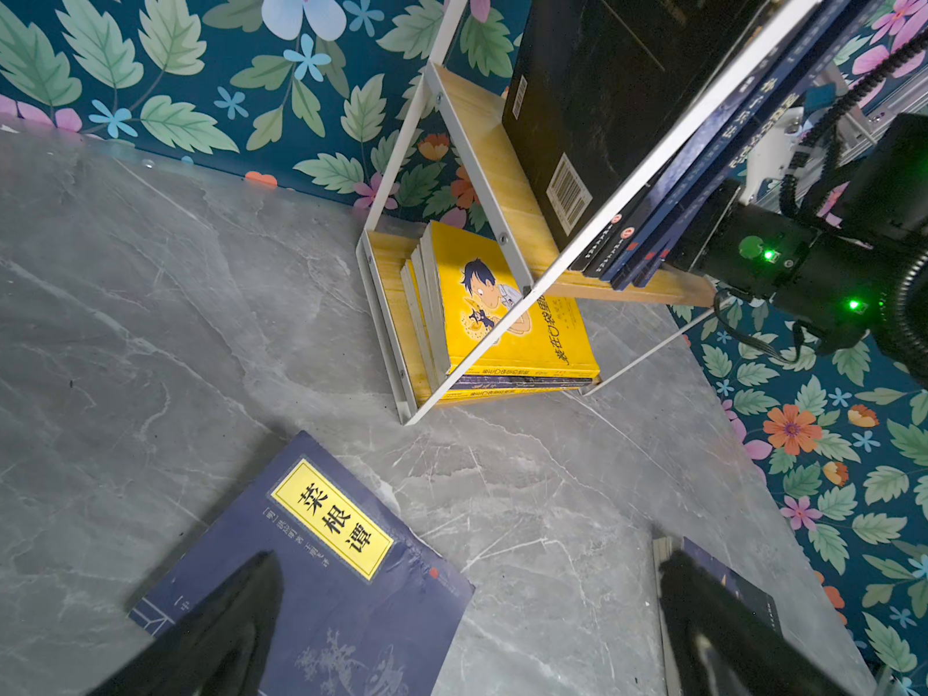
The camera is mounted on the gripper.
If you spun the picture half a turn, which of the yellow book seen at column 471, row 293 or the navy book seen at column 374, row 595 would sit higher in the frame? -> the navy book
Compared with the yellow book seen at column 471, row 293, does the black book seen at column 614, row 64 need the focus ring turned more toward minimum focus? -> yes
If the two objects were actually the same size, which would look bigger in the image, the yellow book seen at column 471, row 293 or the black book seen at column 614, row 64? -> the black book
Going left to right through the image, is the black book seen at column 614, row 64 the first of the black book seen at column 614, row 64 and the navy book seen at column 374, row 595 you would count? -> no
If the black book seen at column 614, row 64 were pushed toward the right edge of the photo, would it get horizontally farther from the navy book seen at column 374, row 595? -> yes
